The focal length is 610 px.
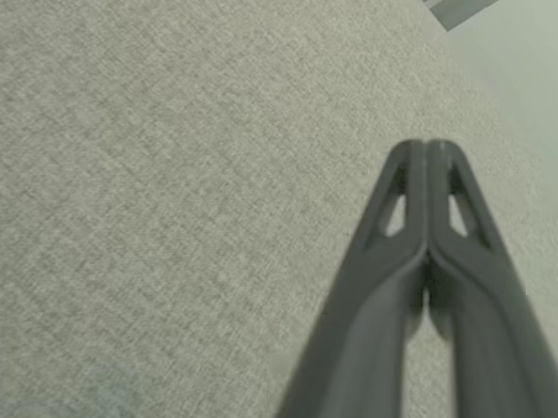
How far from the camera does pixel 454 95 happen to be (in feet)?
1.163

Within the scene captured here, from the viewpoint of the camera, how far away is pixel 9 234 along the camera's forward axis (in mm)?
164

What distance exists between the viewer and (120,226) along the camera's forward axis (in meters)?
0.182

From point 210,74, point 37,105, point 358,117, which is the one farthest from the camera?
point 358,117

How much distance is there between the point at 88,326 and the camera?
0.168 m

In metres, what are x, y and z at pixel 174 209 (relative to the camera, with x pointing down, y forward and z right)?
(-0.001, 0.194, -0.030)

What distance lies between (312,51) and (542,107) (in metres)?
0.567

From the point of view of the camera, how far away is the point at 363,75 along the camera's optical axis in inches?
11.40

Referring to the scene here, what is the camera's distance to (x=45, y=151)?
0.176m

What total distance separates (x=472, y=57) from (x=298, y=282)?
59.6 cm

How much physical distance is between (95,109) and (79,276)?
0.164ft

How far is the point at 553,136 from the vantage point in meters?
0.749

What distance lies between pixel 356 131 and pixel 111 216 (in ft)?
0.398

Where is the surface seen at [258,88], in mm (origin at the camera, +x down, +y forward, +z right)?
(-47, 236, -8)

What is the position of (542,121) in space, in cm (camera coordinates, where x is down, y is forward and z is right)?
(-11.2, 74.1, 34.3)

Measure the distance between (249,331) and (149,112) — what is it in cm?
7.5

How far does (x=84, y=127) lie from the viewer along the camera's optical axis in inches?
7.30

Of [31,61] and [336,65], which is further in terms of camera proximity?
[336,65]

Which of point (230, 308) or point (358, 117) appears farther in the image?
point (358, 117)

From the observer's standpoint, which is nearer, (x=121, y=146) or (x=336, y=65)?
(x=121, y=146)

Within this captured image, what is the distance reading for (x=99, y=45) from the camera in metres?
0.198

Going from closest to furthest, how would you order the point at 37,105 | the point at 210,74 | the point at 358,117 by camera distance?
the point at 37,105, the point at 210,74, the point at 358,117

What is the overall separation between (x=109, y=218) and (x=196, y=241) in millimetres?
27
